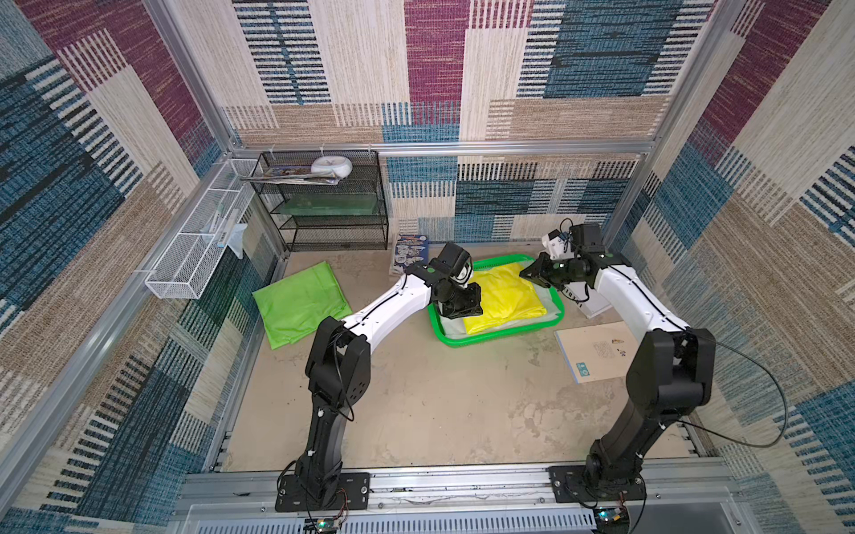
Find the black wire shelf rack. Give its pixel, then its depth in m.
(328, 200), 1.084 m
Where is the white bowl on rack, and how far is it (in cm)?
(340, 166), 90.1 cm
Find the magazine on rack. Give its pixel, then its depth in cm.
(282, 174), 93.9 cm
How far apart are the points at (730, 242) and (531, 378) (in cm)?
55.1
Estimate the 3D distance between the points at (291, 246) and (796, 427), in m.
1.304
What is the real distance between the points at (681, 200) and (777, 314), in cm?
36.3
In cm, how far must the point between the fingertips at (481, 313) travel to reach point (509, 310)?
9.9
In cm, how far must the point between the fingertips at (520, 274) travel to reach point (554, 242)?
12.1
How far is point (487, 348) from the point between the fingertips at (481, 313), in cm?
14.5
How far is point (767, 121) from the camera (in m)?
0.655
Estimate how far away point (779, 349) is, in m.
0.646
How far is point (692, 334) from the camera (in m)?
0.488
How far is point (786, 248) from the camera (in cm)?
62.7
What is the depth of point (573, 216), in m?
1.191
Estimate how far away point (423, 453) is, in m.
0.799
